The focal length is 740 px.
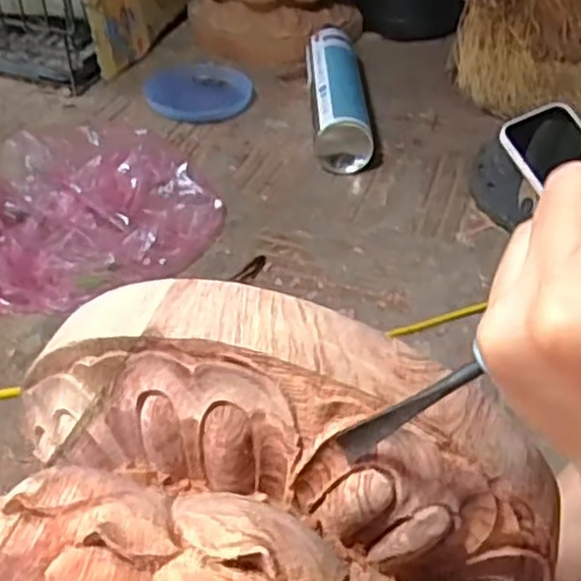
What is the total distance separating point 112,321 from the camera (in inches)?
11.35

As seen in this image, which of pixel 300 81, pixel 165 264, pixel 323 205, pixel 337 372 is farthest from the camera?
pixel 300 81

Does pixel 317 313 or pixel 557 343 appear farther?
pixel 317 313

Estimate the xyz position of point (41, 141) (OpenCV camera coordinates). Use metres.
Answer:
(-0.236, -0.141, 0.697)

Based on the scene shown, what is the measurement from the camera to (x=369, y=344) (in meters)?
0.265

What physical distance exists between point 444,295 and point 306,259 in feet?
0.431

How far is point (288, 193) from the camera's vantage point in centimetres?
77.1

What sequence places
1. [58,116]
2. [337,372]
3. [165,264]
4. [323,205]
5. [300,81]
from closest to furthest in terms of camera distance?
[337,372]
[165,264]
[323,205]
[58,116]
[300,81]

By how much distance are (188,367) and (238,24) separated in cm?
81.5

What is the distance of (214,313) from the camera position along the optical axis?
0.270 meters

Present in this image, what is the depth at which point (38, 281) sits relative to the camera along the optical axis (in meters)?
0.644

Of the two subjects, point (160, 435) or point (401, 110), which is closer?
point (160, 435)

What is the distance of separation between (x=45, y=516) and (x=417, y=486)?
0.128m

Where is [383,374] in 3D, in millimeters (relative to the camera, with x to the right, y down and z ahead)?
(33, 29, 259)

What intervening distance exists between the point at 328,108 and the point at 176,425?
0.580 m

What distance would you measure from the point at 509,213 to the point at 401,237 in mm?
107

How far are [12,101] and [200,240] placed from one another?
1.190 feet

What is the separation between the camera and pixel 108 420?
290 millimetres

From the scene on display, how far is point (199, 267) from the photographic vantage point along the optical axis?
2.206 ft

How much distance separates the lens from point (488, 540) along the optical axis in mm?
279

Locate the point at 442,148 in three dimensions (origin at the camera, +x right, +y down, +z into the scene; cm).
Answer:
(17.6, -16.5, 85.5)

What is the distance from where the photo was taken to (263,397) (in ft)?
0.853

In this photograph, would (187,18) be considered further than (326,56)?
Yes
